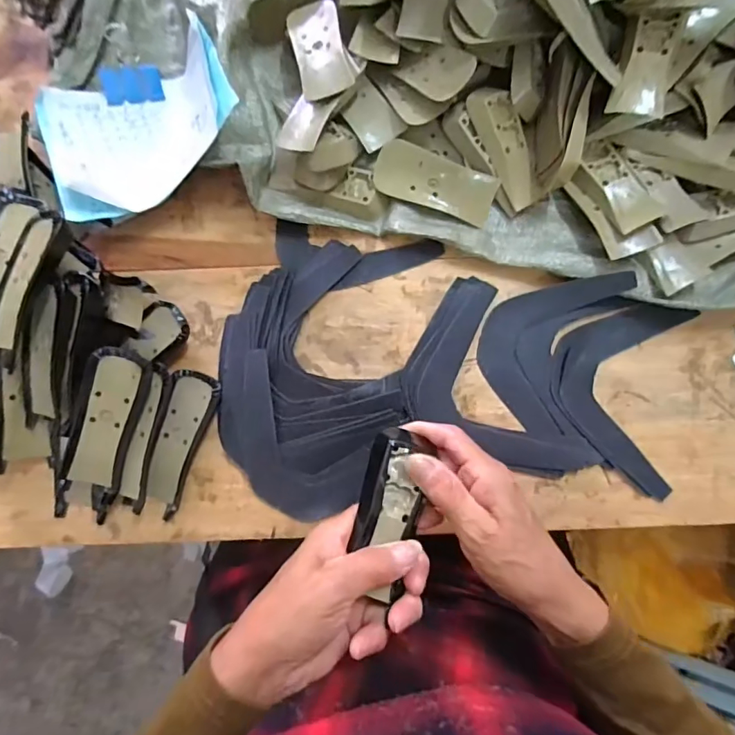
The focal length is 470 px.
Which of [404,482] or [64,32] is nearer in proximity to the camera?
[404,482]

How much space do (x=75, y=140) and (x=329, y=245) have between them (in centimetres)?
24.6

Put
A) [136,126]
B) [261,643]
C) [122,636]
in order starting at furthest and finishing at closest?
1. [122,636]
2. [136,126]
3. [261,643]

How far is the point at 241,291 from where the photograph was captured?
0.415 metres

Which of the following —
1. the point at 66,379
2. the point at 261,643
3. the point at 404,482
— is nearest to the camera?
the point at 261,643

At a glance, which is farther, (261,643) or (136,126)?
(136,126)

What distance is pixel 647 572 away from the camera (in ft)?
2.830

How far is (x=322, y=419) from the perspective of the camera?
0.387 meters

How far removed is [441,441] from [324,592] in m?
0.121

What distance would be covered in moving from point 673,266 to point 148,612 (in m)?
1.171

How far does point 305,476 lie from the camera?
0.383 m

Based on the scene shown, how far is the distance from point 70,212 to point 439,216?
31.7 cm

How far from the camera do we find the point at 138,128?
432 mm

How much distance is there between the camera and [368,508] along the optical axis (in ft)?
0.981

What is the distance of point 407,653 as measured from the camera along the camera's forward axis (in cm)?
30.0

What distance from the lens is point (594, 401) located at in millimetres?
395

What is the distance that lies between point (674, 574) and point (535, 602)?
31.21 inches

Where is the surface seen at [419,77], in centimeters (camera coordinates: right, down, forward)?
(4.6, -25.6, 41.1)

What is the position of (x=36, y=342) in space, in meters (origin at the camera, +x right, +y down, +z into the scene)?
(-0.254, -0.019, 0.358)

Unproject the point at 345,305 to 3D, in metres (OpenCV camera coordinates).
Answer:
(-0.019, -0.055, 0.412)

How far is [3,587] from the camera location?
105.6 centimetres

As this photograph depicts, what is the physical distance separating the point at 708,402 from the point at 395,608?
0.322 metres
